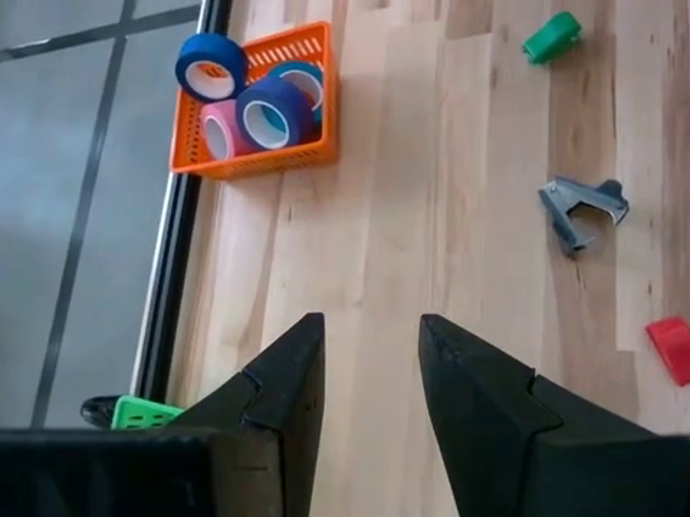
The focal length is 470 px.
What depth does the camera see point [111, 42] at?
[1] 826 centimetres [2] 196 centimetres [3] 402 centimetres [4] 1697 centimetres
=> 2
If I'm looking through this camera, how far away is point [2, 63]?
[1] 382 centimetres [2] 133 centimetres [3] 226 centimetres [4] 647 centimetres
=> 3
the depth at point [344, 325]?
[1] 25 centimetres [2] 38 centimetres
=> 2
